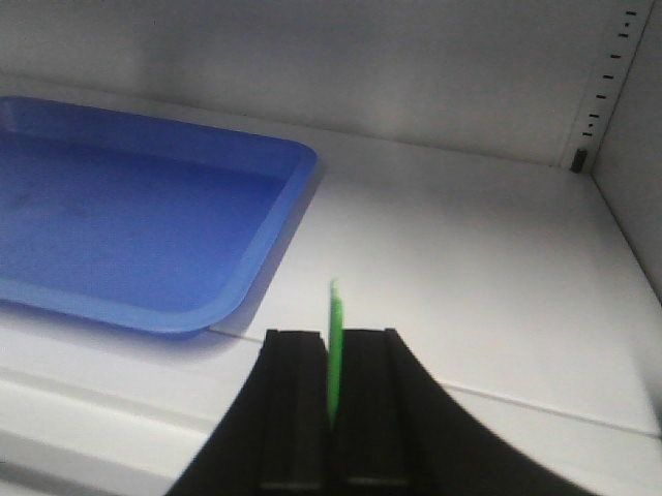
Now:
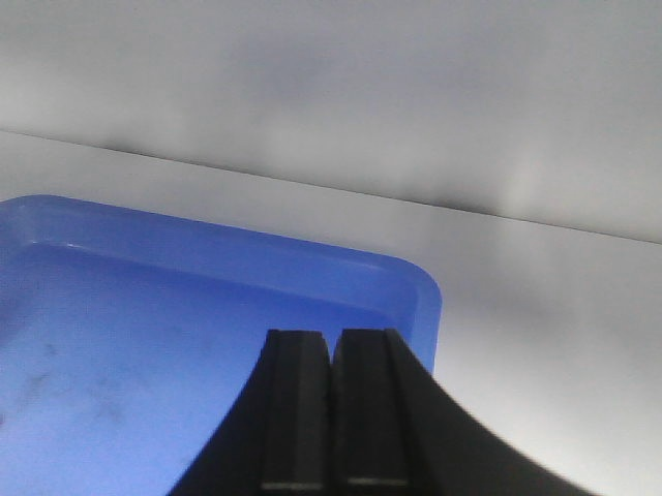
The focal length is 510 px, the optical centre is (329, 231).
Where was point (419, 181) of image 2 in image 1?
[320, 112]
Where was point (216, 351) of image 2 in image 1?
[154, 190]
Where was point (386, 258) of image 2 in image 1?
[282, 140]
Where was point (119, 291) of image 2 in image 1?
[81, 158]
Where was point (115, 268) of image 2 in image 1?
[77, 146]
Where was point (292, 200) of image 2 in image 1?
[220, 122]
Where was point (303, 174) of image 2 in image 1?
[231, 106]
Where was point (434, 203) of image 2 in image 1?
[332, 130]
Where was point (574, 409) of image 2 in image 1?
[398, 227]
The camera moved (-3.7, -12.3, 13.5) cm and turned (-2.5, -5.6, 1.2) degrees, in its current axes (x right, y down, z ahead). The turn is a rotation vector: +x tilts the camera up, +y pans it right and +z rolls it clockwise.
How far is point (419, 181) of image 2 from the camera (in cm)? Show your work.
Same point in image 1: (320, 112)
Lens distortion: small
Corrected for the turn = (320, 112) rotated by (2.5, 5.6, -1.2) degrees = (367, 88)
Shift in y = 88 - 181 = -93 px
Pixels from centre = 88 - 231 = -143 px
Depth = (focal length * move down - pixels from centre * move ahead) / shift = (510 * (-12.3) - (-143) * 13.5) / (-93) = (-6273 - (-1930.5)) / (-93) = -4342.5 / (-93) = 46.7 cm
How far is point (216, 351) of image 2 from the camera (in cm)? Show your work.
Same point in image 1: (154, 190)
Lens distortion: small
Corrected for the turn = (154, 190) rotated by (2.5, 5.6, -1.2) degrees = (206, 172)
Shift in y = 172 - 351 = -179 px
Pixels from centre = 172 - 231 = -59 px
Depth = (focal length * move down - pixels from centre * move ahead) / shift = (510 * (-12.3) - (-59) * 13.5) / (-179) = (-6273 - (-796.5)) / (-179) = -5476.5 / (-179) = 30.6 cm
